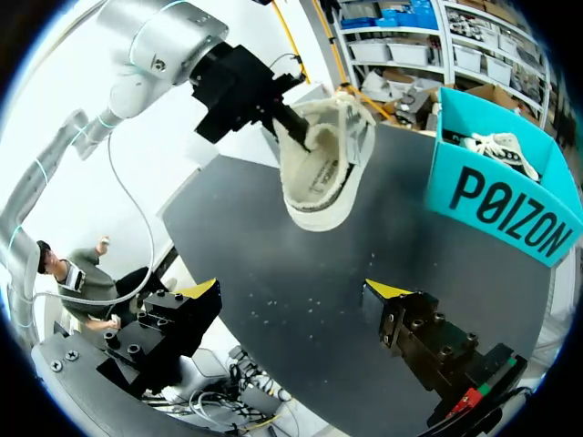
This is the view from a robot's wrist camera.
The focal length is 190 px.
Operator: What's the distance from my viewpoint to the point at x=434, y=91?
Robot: About 110.5 cm from the camera.
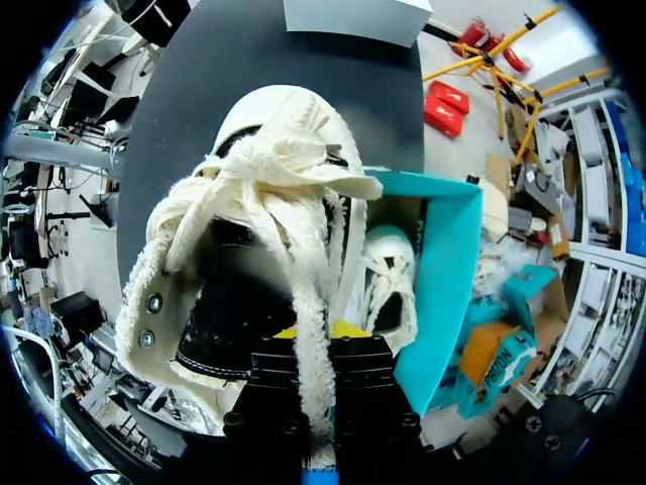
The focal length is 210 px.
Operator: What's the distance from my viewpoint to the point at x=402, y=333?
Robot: About 30.5 cm from the camera.
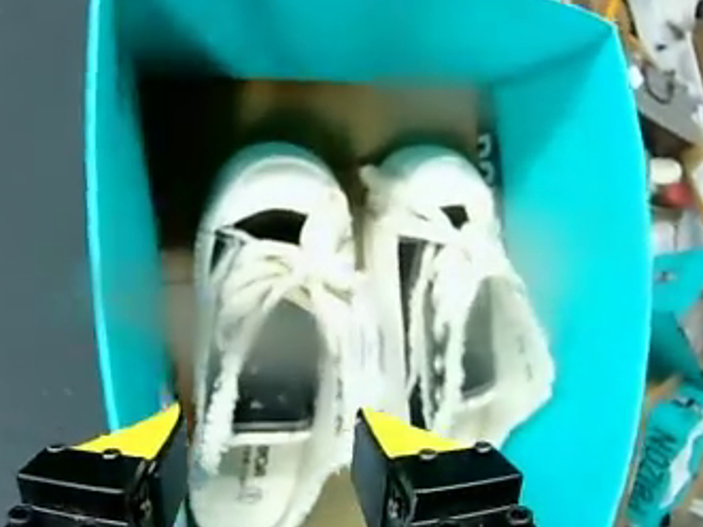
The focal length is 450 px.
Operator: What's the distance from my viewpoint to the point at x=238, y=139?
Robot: About 28.5 cm from the camera.
